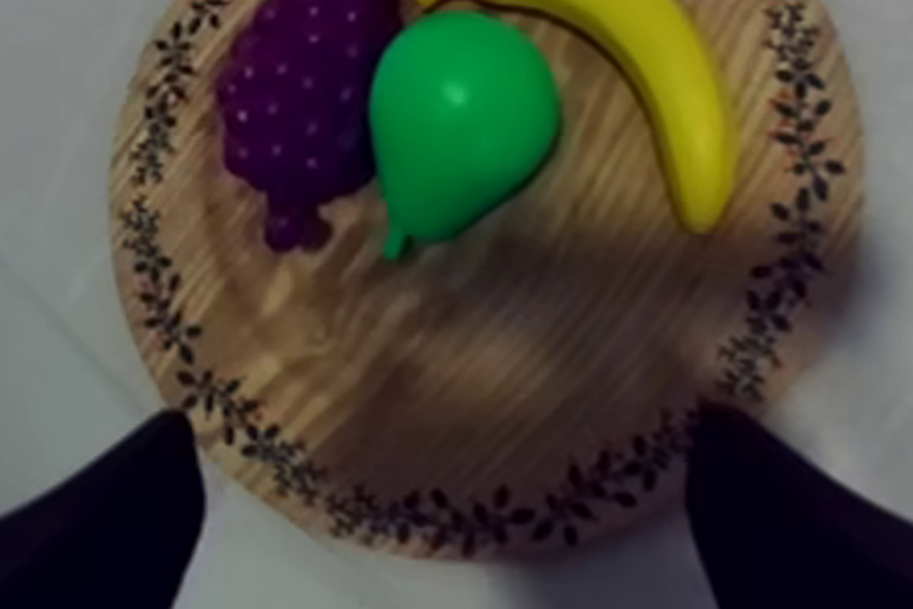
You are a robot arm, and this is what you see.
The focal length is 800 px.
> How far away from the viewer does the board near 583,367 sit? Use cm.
27.2 cm
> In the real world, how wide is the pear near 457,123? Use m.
0.063 m
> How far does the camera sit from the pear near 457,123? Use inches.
9.8 in
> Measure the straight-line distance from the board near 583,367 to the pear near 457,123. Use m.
0.094 m
